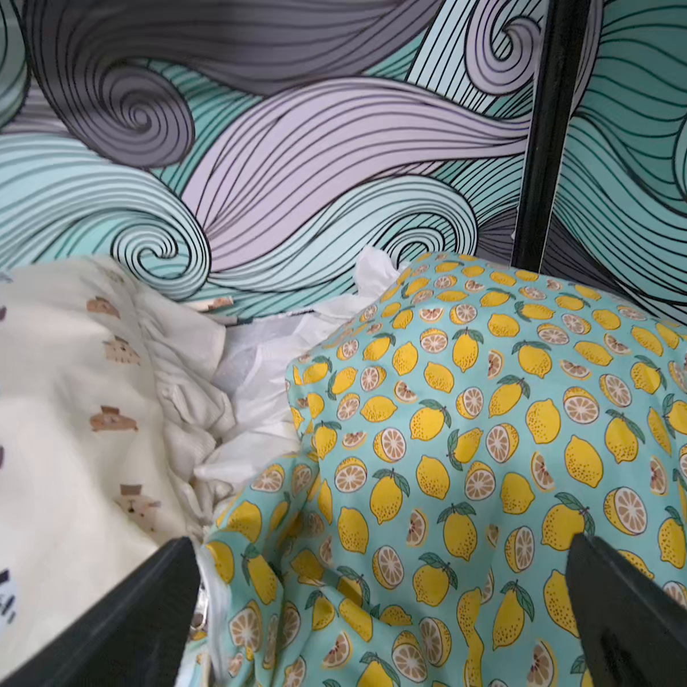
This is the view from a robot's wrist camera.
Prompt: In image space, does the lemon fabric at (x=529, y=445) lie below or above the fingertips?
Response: above

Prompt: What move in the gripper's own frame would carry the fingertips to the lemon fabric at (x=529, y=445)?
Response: right: 3.7 in, down: 2.5 in, forward: 4.5 in

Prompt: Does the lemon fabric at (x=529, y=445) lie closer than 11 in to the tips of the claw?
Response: yes

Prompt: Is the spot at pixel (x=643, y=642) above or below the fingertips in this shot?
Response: below

